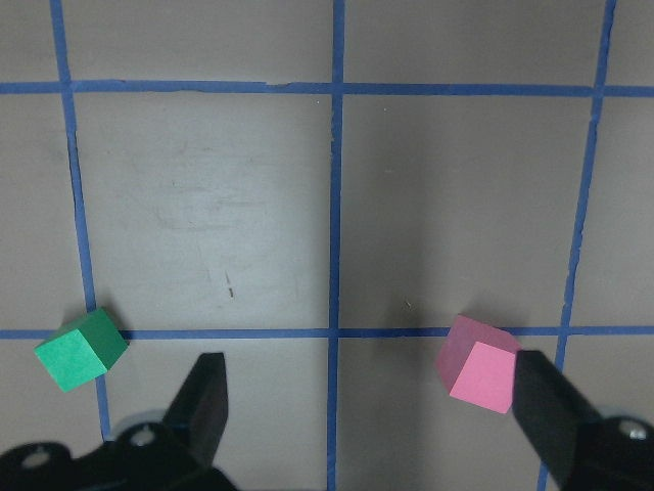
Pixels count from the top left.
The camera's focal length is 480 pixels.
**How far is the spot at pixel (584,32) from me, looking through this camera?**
42.0 centimetres

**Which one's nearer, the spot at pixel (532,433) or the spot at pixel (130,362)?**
the spot at pixel (532,433)

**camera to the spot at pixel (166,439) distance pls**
9.8 centimetres

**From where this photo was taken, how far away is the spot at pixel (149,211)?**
44.5 centimetres

